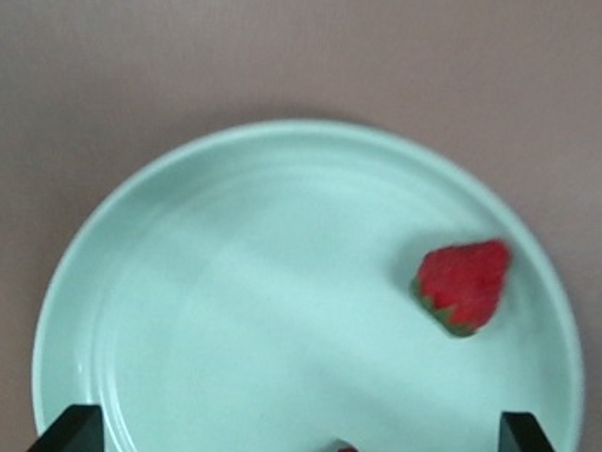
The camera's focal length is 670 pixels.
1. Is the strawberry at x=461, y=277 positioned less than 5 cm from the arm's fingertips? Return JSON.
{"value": false}
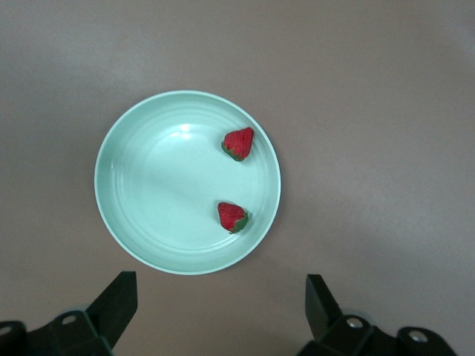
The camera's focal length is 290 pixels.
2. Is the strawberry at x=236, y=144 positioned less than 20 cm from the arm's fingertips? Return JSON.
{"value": true}
